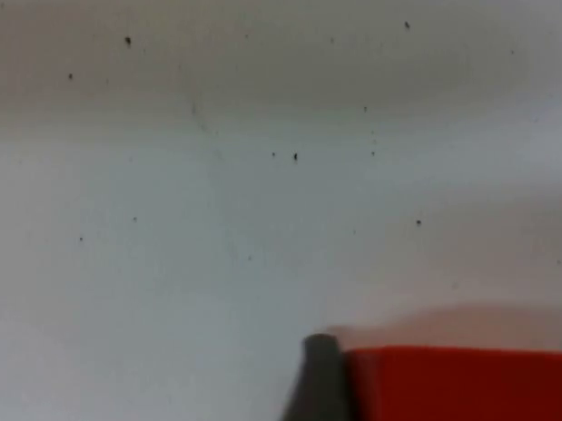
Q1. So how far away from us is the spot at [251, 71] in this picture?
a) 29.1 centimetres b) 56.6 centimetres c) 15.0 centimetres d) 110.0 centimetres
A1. c

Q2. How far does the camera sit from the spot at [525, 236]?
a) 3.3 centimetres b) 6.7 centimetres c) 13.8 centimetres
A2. c

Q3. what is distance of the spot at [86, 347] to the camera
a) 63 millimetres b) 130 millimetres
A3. b

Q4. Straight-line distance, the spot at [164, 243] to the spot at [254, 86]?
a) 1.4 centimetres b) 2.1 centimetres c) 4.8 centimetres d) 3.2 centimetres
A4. c

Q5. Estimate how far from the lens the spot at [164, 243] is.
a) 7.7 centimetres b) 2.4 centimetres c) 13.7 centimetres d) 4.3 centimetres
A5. c

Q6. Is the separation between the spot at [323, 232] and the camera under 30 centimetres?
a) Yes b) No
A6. a

